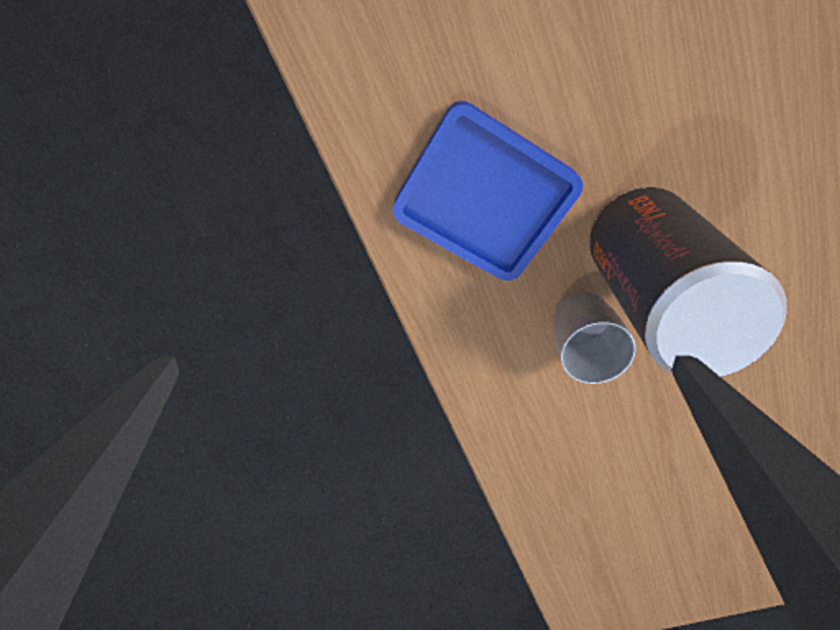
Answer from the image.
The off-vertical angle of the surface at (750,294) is 90 deg.
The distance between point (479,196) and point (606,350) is 0.14 m.
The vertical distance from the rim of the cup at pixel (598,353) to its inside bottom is 0.04 m.
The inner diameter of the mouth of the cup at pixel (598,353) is 0.05 m.
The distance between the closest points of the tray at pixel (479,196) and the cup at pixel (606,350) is 0.04 m.
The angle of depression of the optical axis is 60 deg.
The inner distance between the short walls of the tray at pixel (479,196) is 0.08 m.
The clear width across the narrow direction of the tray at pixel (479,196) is 0.07 m.
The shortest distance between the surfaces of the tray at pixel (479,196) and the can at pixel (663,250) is 0.02 m.
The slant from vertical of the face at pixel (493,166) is 90 deg.
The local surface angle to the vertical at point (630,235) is 0 deg.
